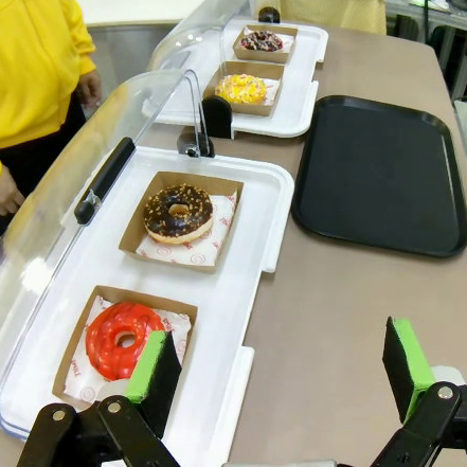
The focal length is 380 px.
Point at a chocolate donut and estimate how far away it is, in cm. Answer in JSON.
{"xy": [179, 213], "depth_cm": 49.2}
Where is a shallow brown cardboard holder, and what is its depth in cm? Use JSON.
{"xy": [214, 185], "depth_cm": 54.0}
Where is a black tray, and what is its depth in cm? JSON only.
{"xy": [379, 180], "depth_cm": 58.0}
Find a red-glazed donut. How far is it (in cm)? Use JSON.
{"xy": [125, 319], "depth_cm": 39.5}
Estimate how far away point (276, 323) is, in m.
0.44
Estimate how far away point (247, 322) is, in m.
0.42
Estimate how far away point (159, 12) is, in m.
1.07
